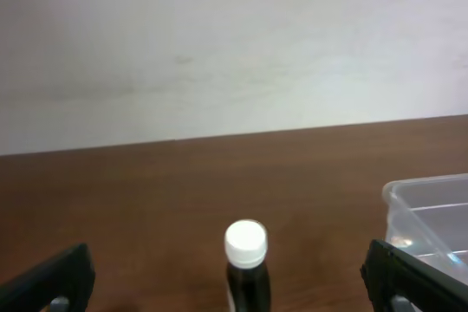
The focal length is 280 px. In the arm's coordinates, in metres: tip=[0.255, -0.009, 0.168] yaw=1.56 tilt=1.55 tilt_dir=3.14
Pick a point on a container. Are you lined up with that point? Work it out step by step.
Container: pixel (447, 220)
Going straight down, the gripper lands: below the picture
Offset right in the picture ≈ 0.222 m
Offset up in the picture ≈ 0.163 m
Picture right, in the arm's axes = (cos(yaw), sin(yaw)) = (cos(1.56), sin(1.56)) = (0.011, 1.000)
Picture up, in the arm's axes = (-sin(yaw), cos(yaw)) = (-1.000, 0.011)
Move = offset right · picture right + offset up · picture up = 0.222 · (0.011, 1.000) + 0.163 · (-1.000, 0.011) = (-0.161, 0.224) m
Target = tip + move = (0.255, -0.009) + (-0.161, 0.224) = (0.094, 0.215) m
Distance to move = √((-0.161)² + 0.224²) = 0.276 m
Lined up (within 0.02 m)? 0.276 ≥ 0.02, so no
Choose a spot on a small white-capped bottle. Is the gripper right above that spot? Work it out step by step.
Small white-capped bottle: pixel (246, 234)
Going straight down, the gripper lands: below the picture
Offset right in the picture ≈ 0.007 m
Offset up in the picture ≈ 0.085 m
Picture right, in the arm's axes = (cos(yaw), sin(yaw)) = (cos(1.56), sin(1.56)) = (0.011, 1.000)
Picture up, in the arm's axes = (-sin(yaw), cos(yaw)) = (-1.000, 0.011)
Move = offset right · picture right + offset up · picture up = 0.007 · (0.011, 1.000) + 0.085 · (-1.000, 0.011) = (-0.085, 0.008) m
Target = tip + move = (0.255, -0.009) + (-0.085, 0.008) = (0.170, -0.001) m
Distance to move = √((-0.085)² + 0.008²) = 0.085 m
Lined up (within 0.02 m)? 0.085 ≥ 0.02, so no
